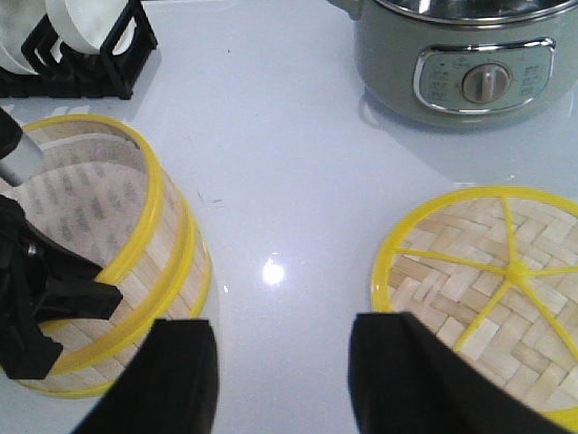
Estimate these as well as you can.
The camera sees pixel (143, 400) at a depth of 0.08 m.
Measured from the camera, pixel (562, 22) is 0.45 m away.
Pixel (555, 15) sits 0.45 m from the camera.
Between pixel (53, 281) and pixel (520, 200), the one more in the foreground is pixel (53, 281).
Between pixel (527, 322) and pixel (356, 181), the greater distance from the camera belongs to pixel (356, 181).
